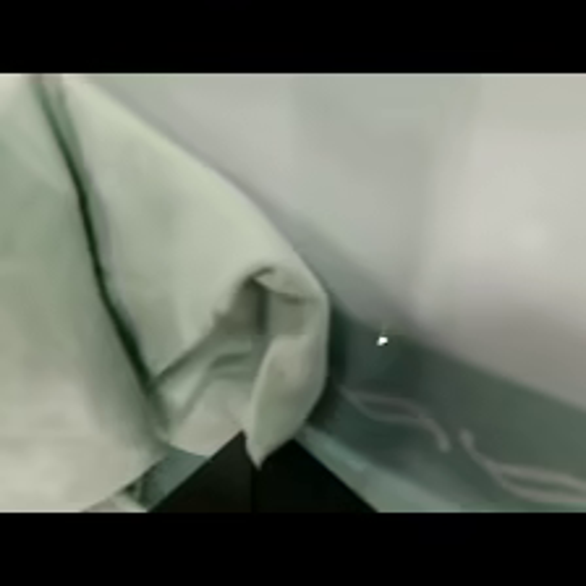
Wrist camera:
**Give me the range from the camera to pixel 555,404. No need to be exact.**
approx. 11 centimeters

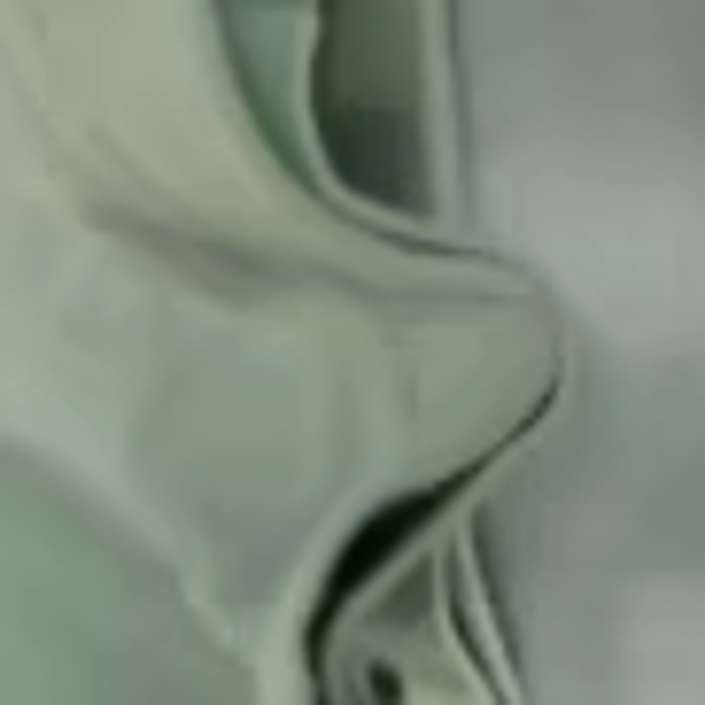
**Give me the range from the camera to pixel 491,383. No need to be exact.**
approx. 18 centimeters

